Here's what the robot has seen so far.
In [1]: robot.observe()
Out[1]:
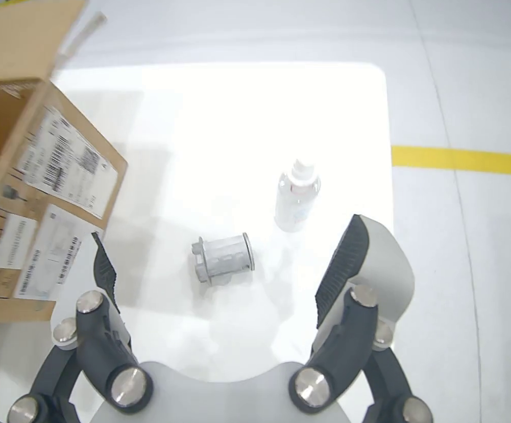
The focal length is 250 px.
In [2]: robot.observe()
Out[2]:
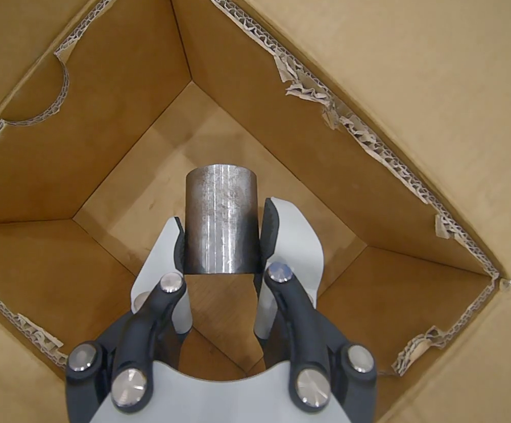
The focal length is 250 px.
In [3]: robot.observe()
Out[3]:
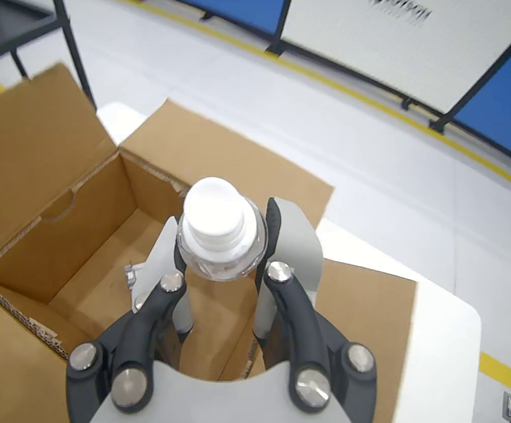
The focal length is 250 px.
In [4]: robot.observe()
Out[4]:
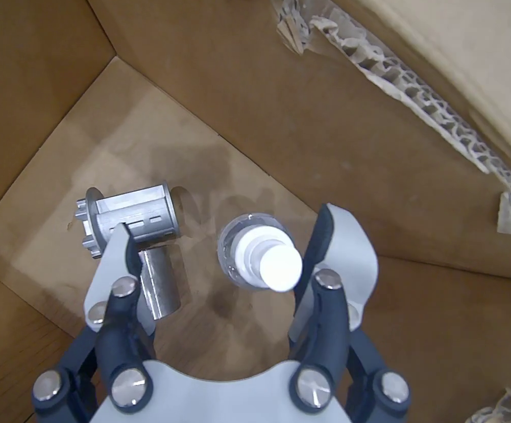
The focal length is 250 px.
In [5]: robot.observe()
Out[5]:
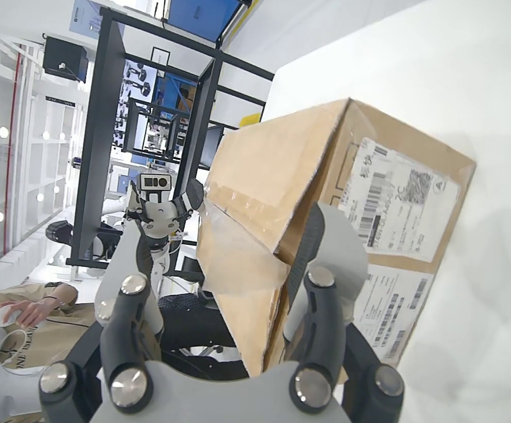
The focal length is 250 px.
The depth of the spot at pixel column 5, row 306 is 67 centimetres.
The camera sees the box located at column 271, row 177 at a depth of 23 centimetres.
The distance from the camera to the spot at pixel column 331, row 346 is 7 centimetres.
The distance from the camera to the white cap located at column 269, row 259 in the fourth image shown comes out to 9 centimetres.
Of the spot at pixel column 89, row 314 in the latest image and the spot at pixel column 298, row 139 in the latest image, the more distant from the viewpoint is the spot at pixel column 89, row 314 in the latest image.
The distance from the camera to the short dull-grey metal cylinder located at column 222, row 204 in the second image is 11 centimetres.
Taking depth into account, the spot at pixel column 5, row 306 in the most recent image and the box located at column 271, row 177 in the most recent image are 95 centimetres apart.
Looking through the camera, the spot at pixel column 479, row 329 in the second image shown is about 16 centimetres away.
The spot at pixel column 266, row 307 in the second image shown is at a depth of 9 centimetres.
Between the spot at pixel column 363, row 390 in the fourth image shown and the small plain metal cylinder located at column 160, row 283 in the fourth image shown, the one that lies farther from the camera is the small plain metal cylinder located at column 160, row 283 in the fourth image shown.
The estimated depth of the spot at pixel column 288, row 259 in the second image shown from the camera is 10 centimetres.
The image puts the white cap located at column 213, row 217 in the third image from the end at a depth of 8 centimetres.
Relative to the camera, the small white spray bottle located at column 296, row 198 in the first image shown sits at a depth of 24 centimetres.
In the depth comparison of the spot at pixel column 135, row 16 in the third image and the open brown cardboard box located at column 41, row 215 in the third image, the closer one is the open brown cardboard box located at column 41, row 215 in the third image.
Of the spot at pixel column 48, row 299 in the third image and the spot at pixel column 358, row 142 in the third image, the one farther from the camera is the spot at pixel column 358, row 142 in the third image.
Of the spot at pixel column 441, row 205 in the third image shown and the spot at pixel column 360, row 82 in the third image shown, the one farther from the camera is the spot at pixel column 360, row 82 in the third image shown.
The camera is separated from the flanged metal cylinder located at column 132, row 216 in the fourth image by 16 centimetres.
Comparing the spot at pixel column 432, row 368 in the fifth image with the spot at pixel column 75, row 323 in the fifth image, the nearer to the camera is the spot at pixel column 432, row 368 in the fifth image.
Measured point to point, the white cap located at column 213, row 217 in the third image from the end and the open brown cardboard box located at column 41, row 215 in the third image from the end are 31 centimetres apart.
